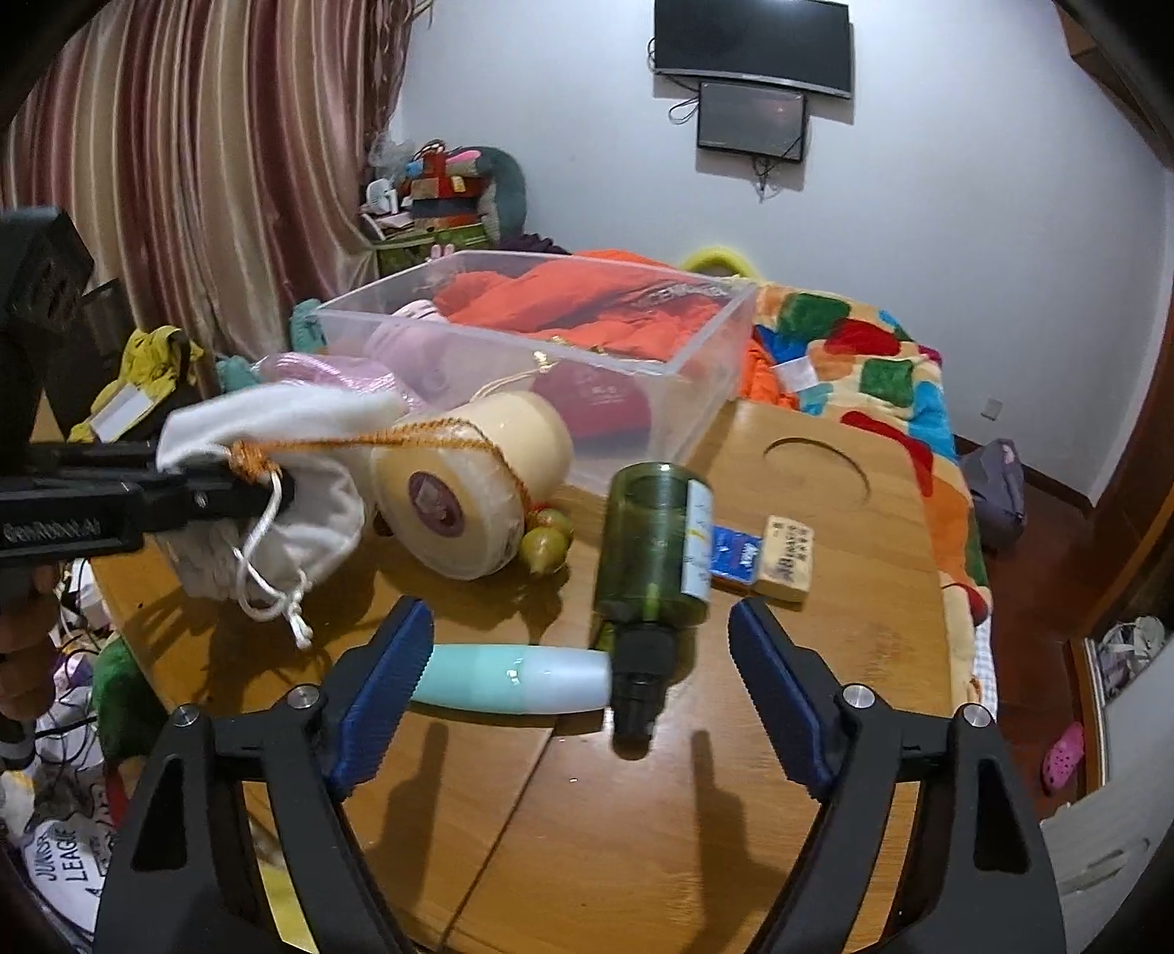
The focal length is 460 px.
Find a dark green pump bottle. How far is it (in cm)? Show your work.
Location: (658, 525)
Endpoints: (593, 599), (708, 605)
Apparent size = sqrt((708 - 593)**2 + (605 - 599)**2) = 115 px
True size ~ 3.8 cm
Distance = focal length * true size / apparent size = 460 * 3.8 / 115 = 15.2 cm
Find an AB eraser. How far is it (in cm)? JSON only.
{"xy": [789, 541], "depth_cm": 18.4}
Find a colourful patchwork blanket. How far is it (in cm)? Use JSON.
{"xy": [878, 379], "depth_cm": 59.5}
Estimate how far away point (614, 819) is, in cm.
11.3
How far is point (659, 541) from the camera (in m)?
0.146
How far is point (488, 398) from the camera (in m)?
0.187
